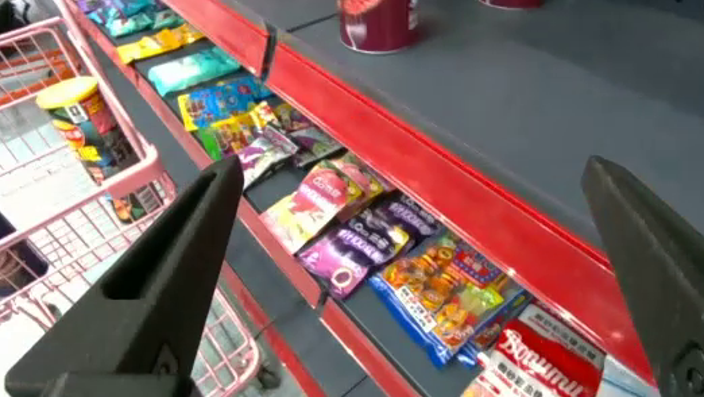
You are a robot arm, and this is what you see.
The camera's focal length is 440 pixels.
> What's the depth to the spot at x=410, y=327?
61.4 cm.
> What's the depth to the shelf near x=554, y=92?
30.9 cm.
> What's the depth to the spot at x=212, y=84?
113.8 cm.
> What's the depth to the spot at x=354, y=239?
73.9 cm.
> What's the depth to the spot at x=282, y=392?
111.3 cm.
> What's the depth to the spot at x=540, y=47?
35.4 cm.
